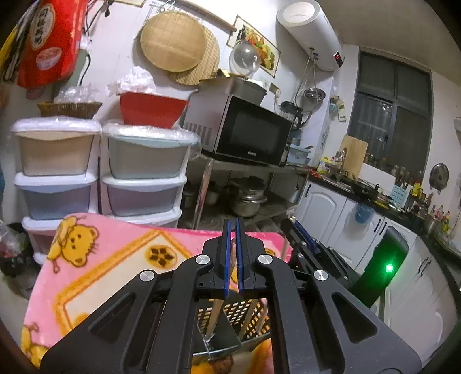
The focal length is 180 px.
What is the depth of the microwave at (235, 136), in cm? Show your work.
Real size: about 25.8 cm
Edge pixels: (229, 157), (246, 100)
Apparent size = sqrt((246 - 229)^2 + (157 - 100)^2) = 59 px
Depth = focal length * real size / apparent size = 180 * 25.8 / 59 = 78.7 cm
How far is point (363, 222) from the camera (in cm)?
114.9
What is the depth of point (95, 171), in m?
0.48
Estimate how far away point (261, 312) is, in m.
0.23
